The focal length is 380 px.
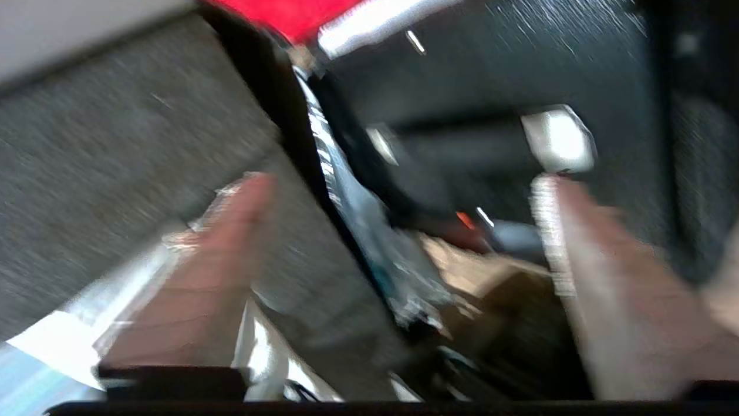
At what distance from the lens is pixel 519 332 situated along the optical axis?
1.553 feet

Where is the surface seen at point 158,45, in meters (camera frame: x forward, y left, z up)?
(0.566, 0.315, 0.242)

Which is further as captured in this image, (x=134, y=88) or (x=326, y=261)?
(x=326, y=261)

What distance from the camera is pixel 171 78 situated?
57.8cm

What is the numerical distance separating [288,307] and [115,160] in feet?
1.314

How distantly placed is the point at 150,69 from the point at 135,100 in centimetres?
5.1

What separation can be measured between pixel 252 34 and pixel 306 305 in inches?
20.68

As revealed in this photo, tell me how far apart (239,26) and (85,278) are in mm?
465

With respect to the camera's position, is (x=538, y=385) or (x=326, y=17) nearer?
(x=326, y=17)

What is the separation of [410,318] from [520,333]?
415 millimetres

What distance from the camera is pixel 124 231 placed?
0.577m

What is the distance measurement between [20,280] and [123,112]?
0.268m

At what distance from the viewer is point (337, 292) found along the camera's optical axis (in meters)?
0.822

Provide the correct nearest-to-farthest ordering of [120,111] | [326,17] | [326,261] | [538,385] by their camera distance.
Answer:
[326,17] < [538,385] < [120,111] < [326,261]

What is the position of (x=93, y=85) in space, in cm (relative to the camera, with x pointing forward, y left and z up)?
(53.3, 38.9, 17.2)

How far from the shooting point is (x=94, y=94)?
53.5 centimetres

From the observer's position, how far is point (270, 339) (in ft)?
2.471

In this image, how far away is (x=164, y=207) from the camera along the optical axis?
23.59 inches

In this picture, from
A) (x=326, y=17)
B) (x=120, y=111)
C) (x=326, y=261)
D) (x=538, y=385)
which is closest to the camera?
(x=326, y=17)

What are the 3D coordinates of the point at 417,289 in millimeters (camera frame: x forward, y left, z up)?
(805, -103, -173)

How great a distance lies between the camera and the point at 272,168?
71.3 cm

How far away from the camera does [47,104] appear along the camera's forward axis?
20.18 inches

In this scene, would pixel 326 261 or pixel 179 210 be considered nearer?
pixel 179 210
